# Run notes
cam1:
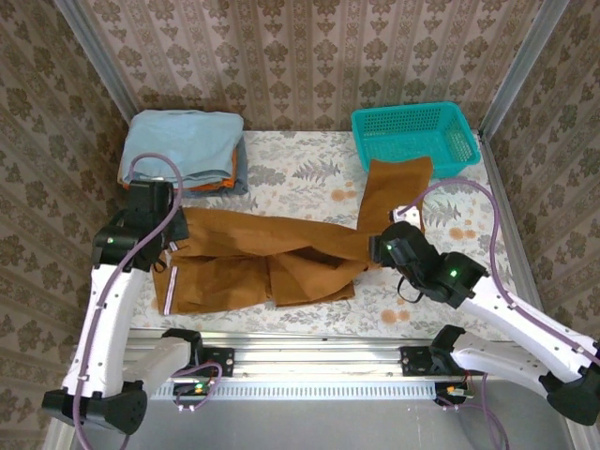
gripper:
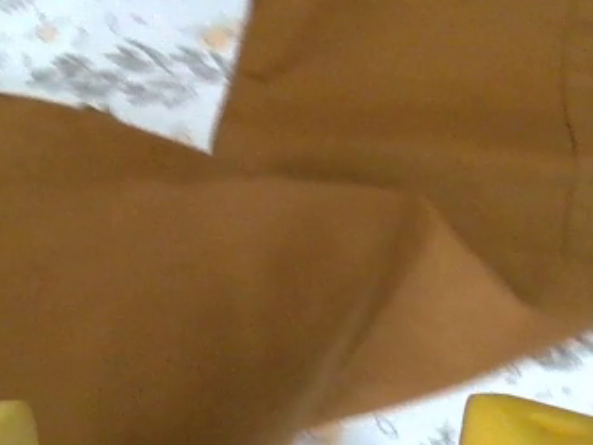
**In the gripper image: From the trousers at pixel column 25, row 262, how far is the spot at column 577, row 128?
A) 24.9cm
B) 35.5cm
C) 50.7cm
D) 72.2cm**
A)

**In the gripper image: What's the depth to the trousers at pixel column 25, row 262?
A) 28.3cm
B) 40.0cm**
A)

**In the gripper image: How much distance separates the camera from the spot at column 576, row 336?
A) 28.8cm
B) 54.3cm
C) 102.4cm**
A)

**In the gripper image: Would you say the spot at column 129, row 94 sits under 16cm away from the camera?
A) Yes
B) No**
B)

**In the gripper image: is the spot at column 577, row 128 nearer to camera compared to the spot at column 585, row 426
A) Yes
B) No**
B)

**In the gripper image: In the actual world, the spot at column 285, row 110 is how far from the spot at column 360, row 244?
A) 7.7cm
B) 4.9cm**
A)

